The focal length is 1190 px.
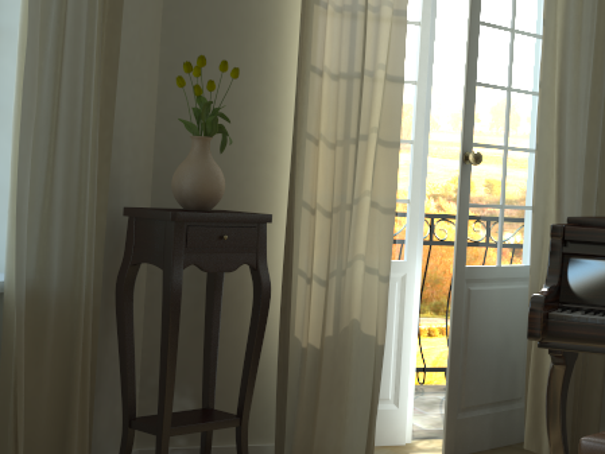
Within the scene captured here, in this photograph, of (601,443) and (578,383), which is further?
(578,383)

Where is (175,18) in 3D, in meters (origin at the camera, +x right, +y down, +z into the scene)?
(-0.53, -0.88, 5.05)

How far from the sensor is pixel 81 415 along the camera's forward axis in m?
4.38

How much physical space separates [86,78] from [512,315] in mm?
2635

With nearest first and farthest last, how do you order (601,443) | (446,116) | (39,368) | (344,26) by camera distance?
1. (601,443)
2. (39,368)
3. (344,26)
4. (446,116)

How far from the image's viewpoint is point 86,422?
4383mm

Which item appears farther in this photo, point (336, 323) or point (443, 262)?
point (443, 262)

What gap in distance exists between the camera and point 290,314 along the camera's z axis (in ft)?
16.7

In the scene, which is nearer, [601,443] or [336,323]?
[601,443]

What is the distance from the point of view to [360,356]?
529cm

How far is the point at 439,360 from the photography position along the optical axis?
43.8ft

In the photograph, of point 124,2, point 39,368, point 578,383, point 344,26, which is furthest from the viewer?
point 578,383

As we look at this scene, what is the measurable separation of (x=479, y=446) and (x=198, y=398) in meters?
1.47

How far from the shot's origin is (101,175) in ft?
14.6

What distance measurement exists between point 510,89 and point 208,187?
184 cm

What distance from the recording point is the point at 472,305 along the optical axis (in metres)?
5.68

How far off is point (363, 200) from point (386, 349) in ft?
2.88

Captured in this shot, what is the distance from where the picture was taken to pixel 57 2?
4.15m

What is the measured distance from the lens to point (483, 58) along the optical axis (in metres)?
5.64

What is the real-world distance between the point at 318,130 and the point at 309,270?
0.60 m

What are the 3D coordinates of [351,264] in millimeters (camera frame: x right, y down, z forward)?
(215, 165, 5274)

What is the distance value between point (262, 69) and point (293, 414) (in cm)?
149

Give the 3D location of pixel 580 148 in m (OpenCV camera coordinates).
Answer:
(1.30, -0.36, 5.50)
